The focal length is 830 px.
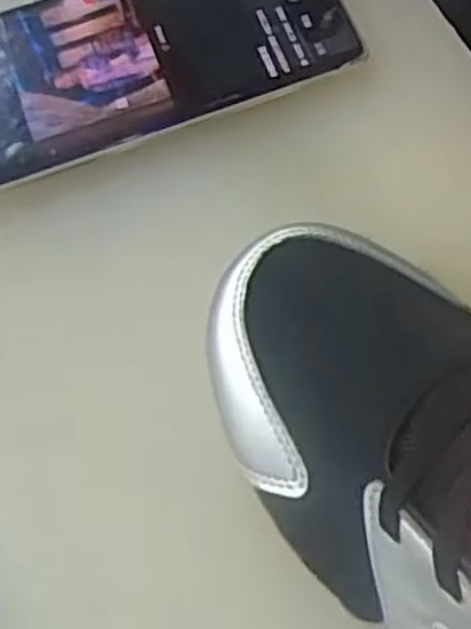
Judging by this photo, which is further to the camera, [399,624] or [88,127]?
[88,127]

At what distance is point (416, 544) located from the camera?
206 millimetres

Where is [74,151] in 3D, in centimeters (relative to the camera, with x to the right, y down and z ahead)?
(-5.8, -5.9, 30.2)

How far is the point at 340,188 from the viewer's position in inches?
11.73

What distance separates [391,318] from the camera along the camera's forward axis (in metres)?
0.235

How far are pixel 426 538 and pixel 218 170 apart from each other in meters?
0.152

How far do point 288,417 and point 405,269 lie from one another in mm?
55

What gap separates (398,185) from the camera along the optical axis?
29.6cm

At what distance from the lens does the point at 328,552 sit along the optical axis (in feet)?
0.787

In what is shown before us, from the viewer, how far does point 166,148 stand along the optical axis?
11.95 inches

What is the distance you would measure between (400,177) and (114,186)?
0.104 m

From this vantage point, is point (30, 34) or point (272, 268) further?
point (30, 34)

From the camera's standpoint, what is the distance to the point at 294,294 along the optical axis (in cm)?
24.0

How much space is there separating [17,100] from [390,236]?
145 mm

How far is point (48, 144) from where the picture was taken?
30.1cm

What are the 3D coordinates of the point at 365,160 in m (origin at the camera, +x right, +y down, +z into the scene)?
(0.048, -0.057, 0.299)

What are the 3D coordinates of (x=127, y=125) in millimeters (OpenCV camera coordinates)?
(-40, -70, 303)

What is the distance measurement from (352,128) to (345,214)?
1.36 inches

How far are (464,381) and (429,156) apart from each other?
117mm

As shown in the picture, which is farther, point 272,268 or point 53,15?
point 53,15

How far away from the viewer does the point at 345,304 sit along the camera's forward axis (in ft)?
0.780
